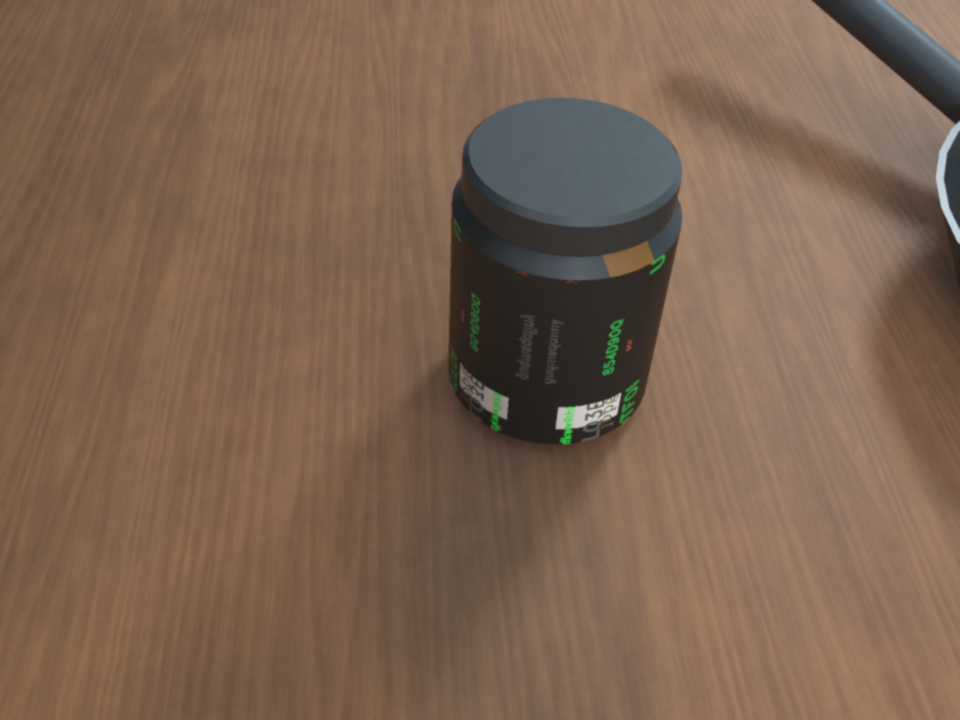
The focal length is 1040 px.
Relative to the camera, the jar seen at 560,266 sits at a depth of 32 cm.
From where the picture was taken, the point at 882,255 is about 46 cm away.
A string stretched from the point at 674,223 to the point at 527,191 would measure 5 cm.
From the lens, the point at 791,648 is about 32 cm away.
The depth of the point at 526,373 is 35 cm.
Of the point at 674,223 and the point at 522,28, nearest the camera position is the point at 674,223.
The range from the camera to the point at 527,191 is 31 cm.
Relative to the camera, the point at 557,381 sits at a depth of 35 cm.
